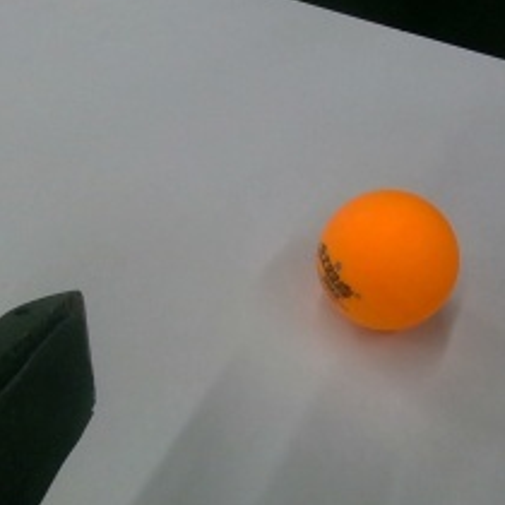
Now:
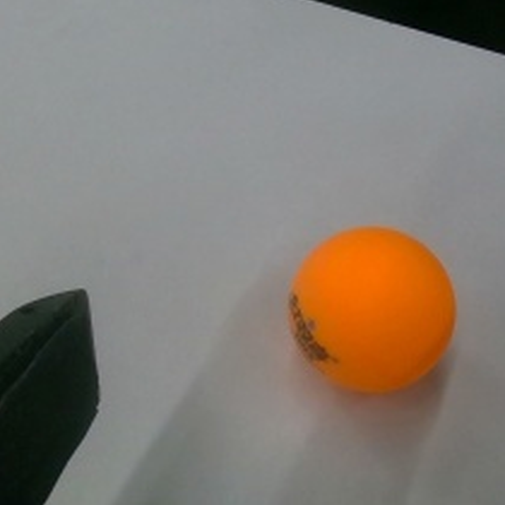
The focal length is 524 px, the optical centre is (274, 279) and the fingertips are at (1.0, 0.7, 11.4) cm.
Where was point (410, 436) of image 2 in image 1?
[419, 371]
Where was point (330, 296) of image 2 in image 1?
[354, 245]
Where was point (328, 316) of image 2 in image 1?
[352, 261]
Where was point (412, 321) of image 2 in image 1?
[424, 263]
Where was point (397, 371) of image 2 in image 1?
[412, 307]
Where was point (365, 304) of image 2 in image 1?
[384, 248]
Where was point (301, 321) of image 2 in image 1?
[329, 264]
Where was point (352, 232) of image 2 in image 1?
[373, 193]
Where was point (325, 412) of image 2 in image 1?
[345, 350]
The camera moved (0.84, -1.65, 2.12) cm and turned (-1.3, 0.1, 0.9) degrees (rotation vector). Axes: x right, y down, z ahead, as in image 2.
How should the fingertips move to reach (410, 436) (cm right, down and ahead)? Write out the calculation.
Same point in image 1: (419, 371)
Lens distortion: small
Corrected for the turn = (419, 371) rotated by (1.3, -0.1, -0.9) degrees = (419, 356)
Disparity in y = 356 - 436 = -80 px
Pixels from centre = 356 - 279 = 77 px
Depth = (focal length * move down - pixels from centre * move ahead) / disparity = (524 * (-1.65) - 77 * 2.12) / (-80) = (-864.6 - 163.24) / (-80) = -1027.84 / (-80) = 12.8 cm
Right of the camera = (x - centre x) * depth / focal length = (410 - 274) * 12.8 / 524 = 3.3 cm
Down from the camera = (y - centre y) * depth / focal length = (436 - 279) * 12.8 / 524 = 3.8 cm
Offset = (right, down, depth) - fingertips = (3.3, 3.8, 12.8) - (1.0, 0.7, 11.4) = (2.3, 3.1, 1.4) cm
Between the fingers? no
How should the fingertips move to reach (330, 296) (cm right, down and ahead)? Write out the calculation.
Same point in image 1: (354, 245)
Lens distortion: small
Corrected for the turn = (354, 245) rotated by (1.3, -0.1, -0.9) degrees = (353, 232)
Disparity in y = 232 - 296 = -64 px
Pixels from centre = 232 - 279 = -47 px
Depth = (focal length * move down - pixels from centre * move ahead) / disparity = (524 * (-1.65) - (-47) * 2.12) / (-64) = (-864.6 - (-99.64)) / (-64) = -764.96 / (-64) = 12.0 cm
Right of the camera = (x - centre x) * depth / focal length = (330 - 274) * 12.0 / 524 = 1.3 cm
Down from the camera = (y - centre y) * depth / focal length = (296 - 279) * 12.0 / 524 = 0.4 cm
Offset = (right, down, depth) - fingertips = (1.3, 0.4, 12.0) - (1.0, 0.7, 11.4) = (0.3, -0.3, 0.6) cm
Between the fingers? maybe
